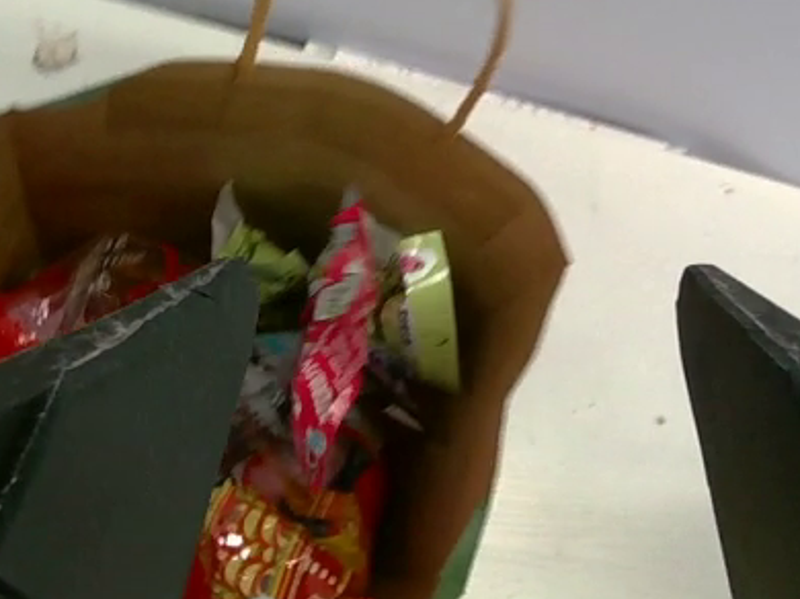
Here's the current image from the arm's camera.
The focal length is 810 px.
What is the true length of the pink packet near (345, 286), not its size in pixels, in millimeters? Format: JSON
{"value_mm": 102}
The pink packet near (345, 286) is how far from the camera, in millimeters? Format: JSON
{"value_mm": 291}
